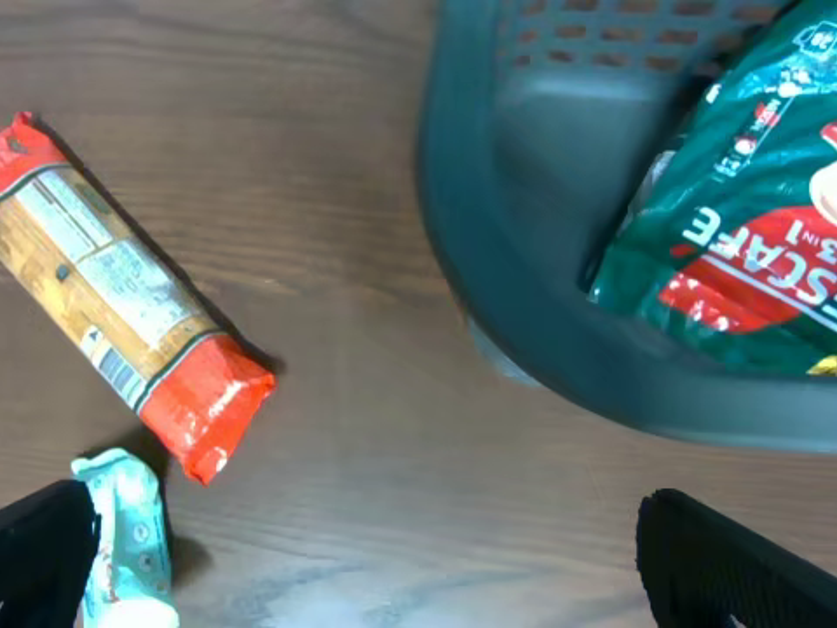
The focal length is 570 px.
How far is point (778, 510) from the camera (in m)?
0.378
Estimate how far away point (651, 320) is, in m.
0.363
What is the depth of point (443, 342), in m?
0.408
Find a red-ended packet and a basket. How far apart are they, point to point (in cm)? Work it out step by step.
Red-ended packet: pixel (178, 368), depth ≈ 36.7 cm
Basket: pixel (569, 77), depth ≈ 41.4 cm
Gap in the image plane ≈ 34.2 cm
Depth gap = 41.4 − 36.7 = 4.7 cm
Distance = √(gap in the image plane² + depth gap²) = √(34.2² + 4.7²) = 34.5 cm
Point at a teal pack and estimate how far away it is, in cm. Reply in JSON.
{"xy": [759, 260], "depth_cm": 32.4}
